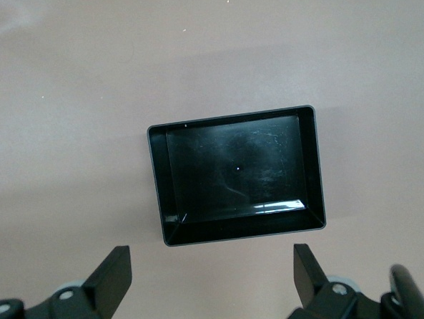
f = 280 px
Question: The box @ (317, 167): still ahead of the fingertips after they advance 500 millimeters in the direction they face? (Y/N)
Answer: N.

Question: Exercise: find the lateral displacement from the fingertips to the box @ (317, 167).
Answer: Right: 18.8 centimeters.

